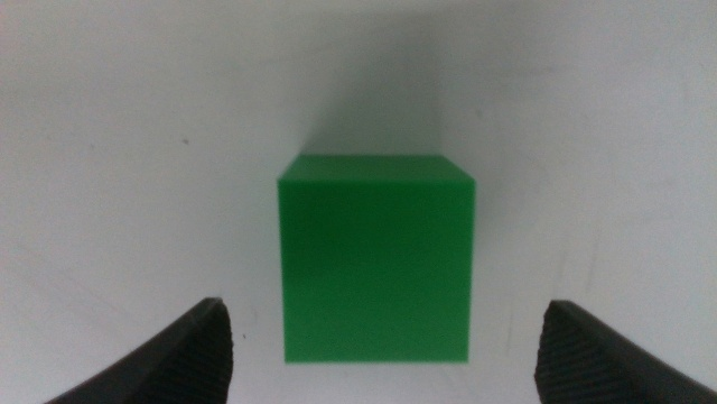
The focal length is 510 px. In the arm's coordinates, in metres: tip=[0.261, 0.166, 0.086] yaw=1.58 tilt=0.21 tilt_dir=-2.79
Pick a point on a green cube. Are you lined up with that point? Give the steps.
Green cube: at (375, 272)
Going straight down, the gripper lands at: (388, 299)
Error right in the picture ≈ -0.004 m
Error up in the picture ≈ 0.008 m
Picture right, in the arm's axes = (cos(yaw), sin(yaw)) = (cos(1.58), sin(1.58)) = (-0.009, 1.000)
Picture up, in the arm's axes = (-sin(yaw), cos(yaw)) = (-1.000, -0.009)
Move = error right * picture right + error up * picture up = -0.004 * (-0.009, 1.000) + 0.008 * (-1.000, -0.009) = (-0.008, -0.004) m
Goal = tip + move = (0.261, 0.166) + (-0.008, -0.004) = (0.253, 0.162) m
Distance to move = sqrt((-0.008)^2 + (-0.004)^2) = 0.009 m
Lined up (within 0.02 m)? 0.009 < 0.02, so yes
